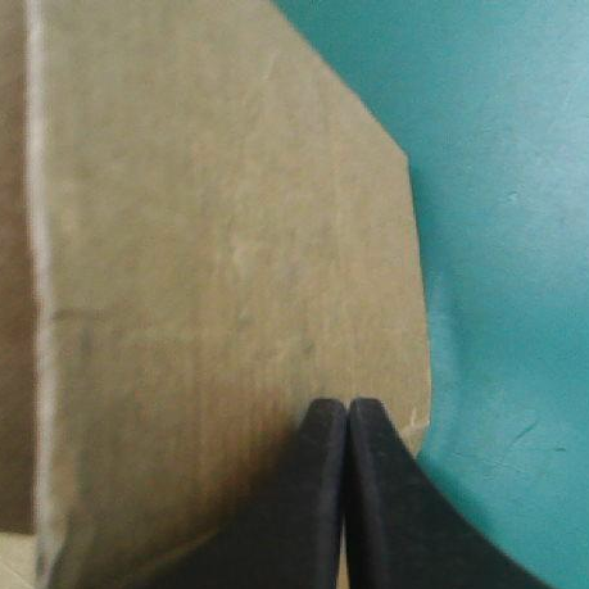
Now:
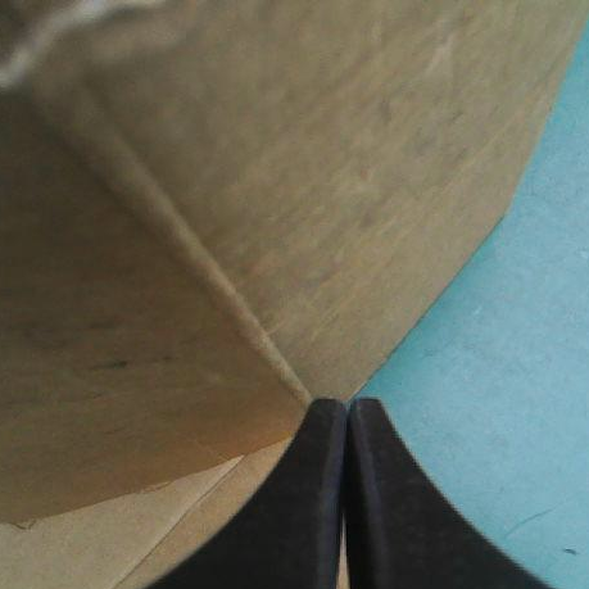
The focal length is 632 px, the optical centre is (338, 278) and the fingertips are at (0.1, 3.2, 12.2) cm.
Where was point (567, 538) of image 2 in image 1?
[557, 439]
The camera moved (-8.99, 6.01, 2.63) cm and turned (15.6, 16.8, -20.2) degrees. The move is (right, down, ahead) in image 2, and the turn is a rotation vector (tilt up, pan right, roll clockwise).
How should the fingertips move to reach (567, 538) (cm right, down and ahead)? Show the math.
Match in image 1: (557, 439)
Lens distortion: small
Corrected for the turn = (557, 439) rotated by (-15.6, -16.8, 20.2) degrees = (276, 667)
Shift in x = 276 − 567 = -291 px
Pixels from centre = 276 − 338 = -62 px
Depth = (focal length × move right − pixels from centre × move ahead) ÷ shift = (632 × (-8.99) − (-62) × 2.63) ÷ (-291) = (-5681.68 − (-163.06)) ÷ (-291) = -5518.62 ÷ (-291) = 19.0 cm
Right of the camera = (x − centre x) × depth ÷ focal length = (567 − 338) × 19.0 ÷ 632 = 6.9 cm
Down from the camera = (y − centre y) × depth ÷ focal length = (538 − 278) × 19.0 ÷ 632 = 7.8 cm
Offset = (right, down, depth) − fingertips = (6.9, 7.8, 19.0) − (0.1, 3.2, 12.2) = (6.8, 4.6, 6.8) cm
Is that point where the fingertips would close? no
